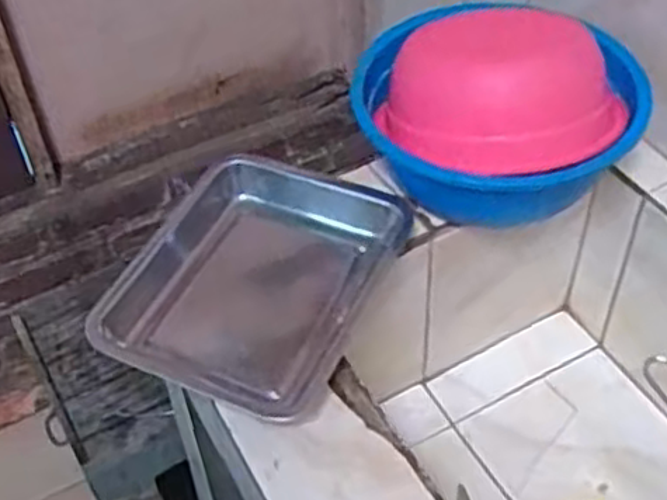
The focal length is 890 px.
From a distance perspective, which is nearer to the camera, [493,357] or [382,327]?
[382,327]

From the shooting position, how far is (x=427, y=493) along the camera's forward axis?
30.43 inches

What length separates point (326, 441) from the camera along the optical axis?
81.0 cm

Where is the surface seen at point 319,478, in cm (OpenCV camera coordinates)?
(-1.2, 19.9, 78.3)

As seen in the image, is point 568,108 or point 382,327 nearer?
point 568,108

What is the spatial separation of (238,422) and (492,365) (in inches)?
19.18

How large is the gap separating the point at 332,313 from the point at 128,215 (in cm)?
76.6

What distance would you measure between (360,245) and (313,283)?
2.90 inches

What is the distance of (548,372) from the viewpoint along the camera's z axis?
1.175m

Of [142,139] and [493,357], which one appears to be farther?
[142,139]

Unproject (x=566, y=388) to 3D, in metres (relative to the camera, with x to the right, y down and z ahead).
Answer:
(0.299, 0.178, 1.160)

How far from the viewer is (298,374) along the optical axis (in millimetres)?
847

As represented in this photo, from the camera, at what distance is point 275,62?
1613mm

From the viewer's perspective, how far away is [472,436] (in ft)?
3.710

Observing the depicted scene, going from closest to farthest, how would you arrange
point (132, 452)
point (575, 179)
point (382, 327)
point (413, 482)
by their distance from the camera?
point (413, 482) → point (575, 179) → point (382, 327) → point (132, 452)

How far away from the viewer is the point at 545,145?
87.5 centimetres

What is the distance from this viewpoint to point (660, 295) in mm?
1052

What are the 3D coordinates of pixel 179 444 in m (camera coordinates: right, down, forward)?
(-0.227, 0.286, 1.307)

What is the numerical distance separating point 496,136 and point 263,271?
315mm

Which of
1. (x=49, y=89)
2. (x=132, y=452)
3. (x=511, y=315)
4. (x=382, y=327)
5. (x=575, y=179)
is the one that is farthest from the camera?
(x=49, y=89)

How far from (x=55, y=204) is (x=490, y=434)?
83.5 centimetres

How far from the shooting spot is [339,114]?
166.5 centimetres

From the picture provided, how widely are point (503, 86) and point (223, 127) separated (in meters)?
0.807
